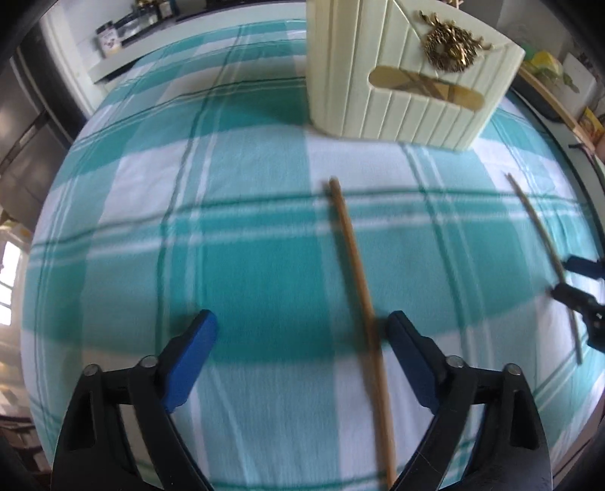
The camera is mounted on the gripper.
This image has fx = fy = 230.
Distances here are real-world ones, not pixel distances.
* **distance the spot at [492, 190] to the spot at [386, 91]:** 12.8 cm
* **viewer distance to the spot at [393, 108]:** 13.2 cm
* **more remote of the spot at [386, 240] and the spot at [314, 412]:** the spot at [386, 240]
